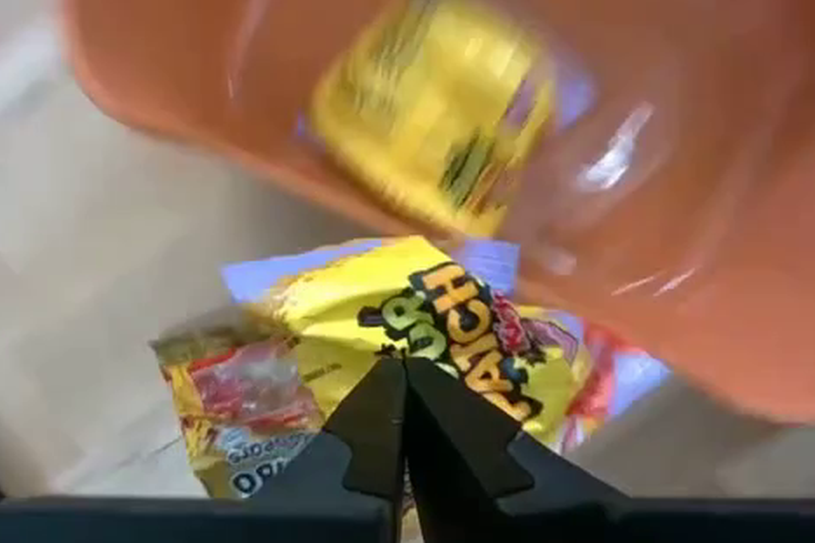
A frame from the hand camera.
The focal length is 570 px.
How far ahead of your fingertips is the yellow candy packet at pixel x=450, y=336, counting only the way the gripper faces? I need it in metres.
0.015
